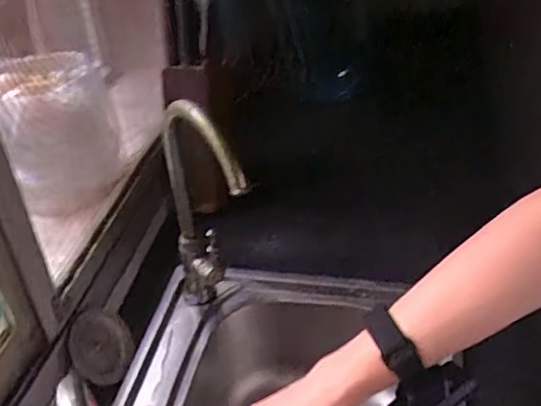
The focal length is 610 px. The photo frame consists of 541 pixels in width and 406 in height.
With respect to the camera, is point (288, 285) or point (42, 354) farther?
point (288, 285)

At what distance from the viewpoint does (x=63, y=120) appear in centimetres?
78.6

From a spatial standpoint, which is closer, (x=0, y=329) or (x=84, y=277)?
(x=0, y=329)

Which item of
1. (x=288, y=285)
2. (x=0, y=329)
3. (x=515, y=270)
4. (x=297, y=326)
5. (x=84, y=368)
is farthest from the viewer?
(x=297, y=326)

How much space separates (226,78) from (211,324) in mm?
367

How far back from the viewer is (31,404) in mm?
618

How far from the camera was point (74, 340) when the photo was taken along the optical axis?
680mm

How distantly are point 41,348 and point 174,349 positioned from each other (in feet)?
0.52

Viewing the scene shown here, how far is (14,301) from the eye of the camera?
24.36 inches

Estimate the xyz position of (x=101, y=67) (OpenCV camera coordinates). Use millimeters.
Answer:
(-331, -266, 1213)

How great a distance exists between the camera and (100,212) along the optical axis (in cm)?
88.3

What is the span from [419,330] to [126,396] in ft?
1.22

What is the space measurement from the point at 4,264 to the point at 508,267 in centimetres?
46.2

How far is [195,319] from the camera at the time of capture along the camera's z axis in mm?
780

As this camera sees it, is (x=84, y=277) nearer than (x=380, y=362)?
No

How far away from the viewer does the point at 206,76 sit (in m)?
0.88

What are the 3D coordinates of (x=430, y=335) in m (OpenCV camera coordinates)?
(0.120, 0.100, 0.450)

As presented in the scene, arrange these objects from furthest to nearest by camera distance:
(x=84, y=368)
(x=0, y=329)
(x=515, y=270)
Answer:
(x=84, y=368)
(x=0, y=329)
(x=515, y=270)

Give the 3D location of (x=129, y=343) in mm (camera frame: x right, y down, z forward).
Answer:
(-168, 168, 737)

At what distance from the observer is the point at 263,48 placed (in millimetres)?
1004

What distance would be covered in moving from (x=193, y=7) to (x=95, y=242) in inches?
14.87

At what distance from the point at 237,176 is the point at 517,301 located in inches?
10.06

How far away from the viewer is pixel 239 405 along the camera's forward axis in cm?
82.8
